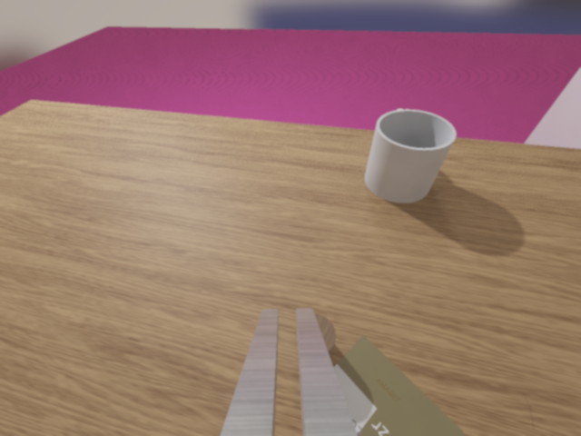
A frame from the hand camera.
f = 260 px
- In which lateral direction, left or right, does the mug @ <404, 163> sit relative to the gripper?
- right
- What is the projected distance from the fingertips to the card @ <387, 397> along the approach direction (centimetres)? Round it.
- 5 centimetres
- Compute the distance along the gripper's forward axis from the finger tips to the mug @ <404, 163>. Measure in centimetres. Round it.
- 18 centimetres
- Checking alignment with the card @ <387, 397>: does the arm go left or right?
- right
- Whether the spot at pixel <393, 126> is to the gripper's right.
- yes
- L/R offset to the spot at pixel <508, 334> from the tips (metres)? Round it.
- right by 0.18 metres
